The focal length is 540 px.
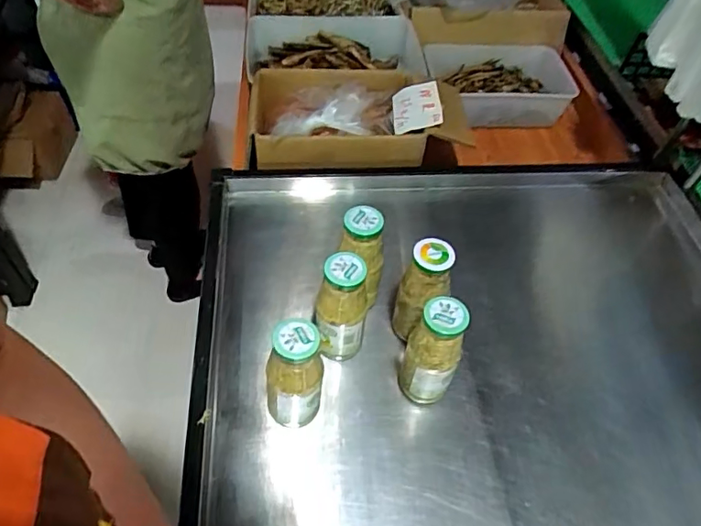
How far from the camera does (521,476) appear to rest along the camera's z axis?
64.0 cm

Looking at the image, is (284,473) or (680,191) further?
(680,191)

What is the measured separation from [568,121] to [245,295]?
809mm

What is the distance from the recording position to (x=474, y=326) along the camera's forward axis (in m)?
0.745

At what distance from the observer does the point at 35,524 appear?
0.536 ft

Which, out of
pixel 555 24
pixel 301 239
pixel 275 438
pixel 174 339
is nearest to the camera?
pixel 275 438

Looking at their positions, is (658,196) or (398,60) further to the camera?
(398,60)

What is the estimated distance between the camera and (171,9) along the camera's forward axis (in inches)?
36.84

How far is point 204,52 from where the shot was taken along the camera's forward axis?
1115mm

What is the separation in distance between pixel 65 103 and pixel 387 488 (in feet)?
5.804

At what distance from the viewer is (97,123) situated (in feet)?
3.550

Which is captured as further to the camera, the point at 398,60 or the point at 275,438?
the point at 398,60

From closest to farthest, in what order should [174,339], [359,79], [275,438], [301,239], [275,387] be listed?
[275,387], [275,438], [301,239], [359,79], [174,339]

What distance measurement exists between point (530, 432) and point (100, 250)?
155.2 centimetres

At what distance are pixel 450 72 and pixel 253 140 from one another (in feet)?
1.823

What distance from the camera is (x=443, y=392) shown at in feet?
2.297

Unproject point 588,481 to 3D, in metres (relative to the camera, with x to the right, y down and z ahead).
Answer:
(0.283, 0.259, 0.637)

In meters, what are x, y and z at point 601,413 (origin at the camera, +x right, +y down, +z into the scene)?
(0.331, 0.198, 0.706)

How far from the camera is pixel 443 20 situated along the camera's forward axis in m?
1.184

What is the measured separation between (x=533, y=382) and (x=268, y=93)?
0.735m

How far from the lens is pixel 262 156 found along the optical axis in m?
0.942

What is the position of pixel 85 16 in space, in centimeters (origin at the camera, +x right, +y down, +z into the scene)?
(-45.1, -42.0, 91.4)

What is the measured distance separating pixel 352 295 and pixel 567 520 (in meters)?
0.353
